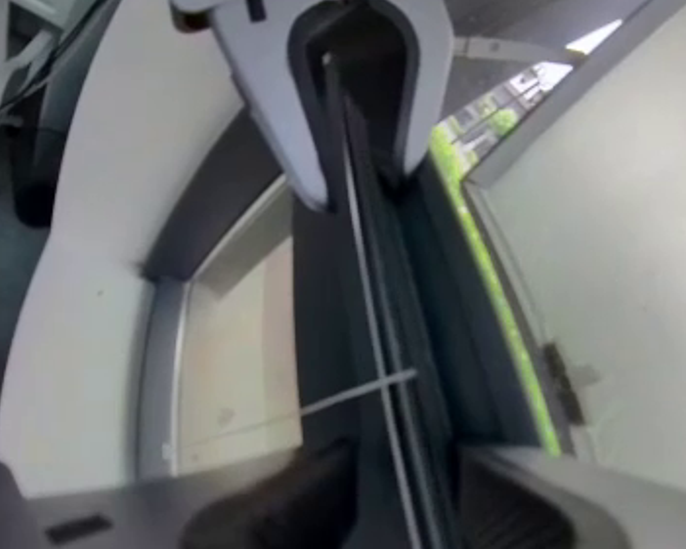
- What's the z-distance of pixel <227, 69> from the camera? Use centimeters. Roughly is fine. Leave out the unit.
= 40
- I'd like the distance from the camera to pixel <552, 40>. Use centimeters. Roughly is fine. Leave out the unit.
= 31
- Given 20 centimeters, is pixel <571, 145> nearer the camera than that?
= No
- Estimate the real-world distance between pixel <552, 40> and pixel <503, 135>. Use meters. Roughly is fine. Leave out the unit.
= 0.18
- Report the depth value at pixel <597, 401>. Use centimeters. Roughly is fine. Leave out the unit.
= 25
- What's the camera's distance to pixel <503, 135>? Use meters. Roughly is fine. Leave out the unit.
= 0.44
